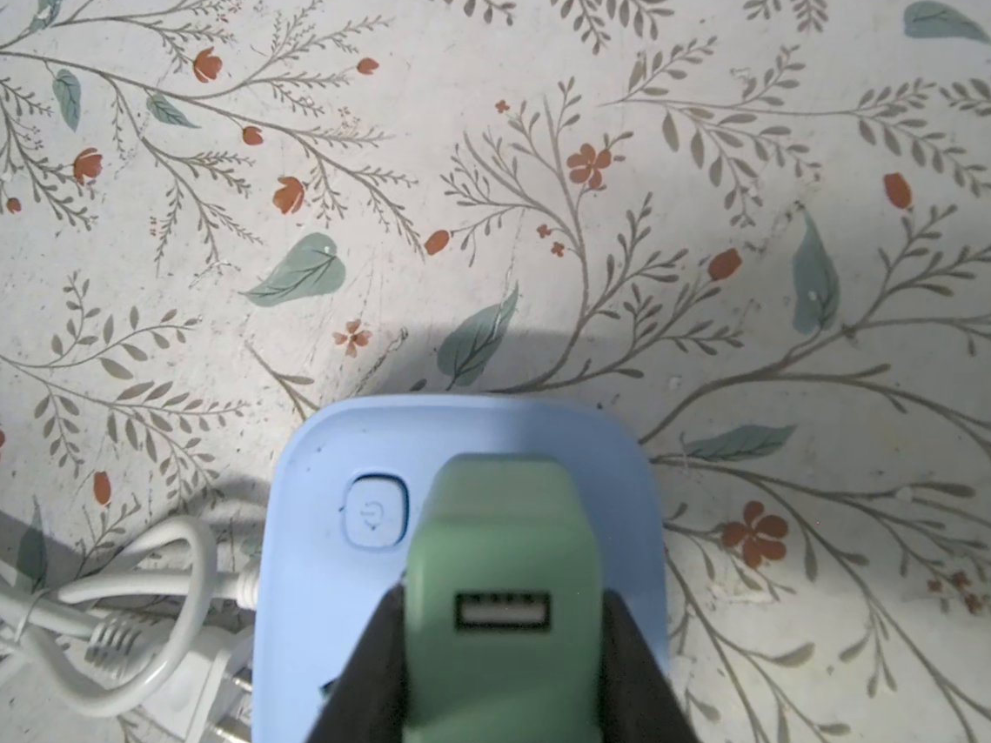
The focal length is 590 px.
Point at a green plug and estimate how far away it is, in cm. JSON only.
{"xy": [502, 531], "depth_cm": 7.7}
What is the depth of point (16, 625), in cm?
16.7
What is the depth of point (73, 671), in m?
0.16
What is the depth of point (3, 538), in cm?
18.9
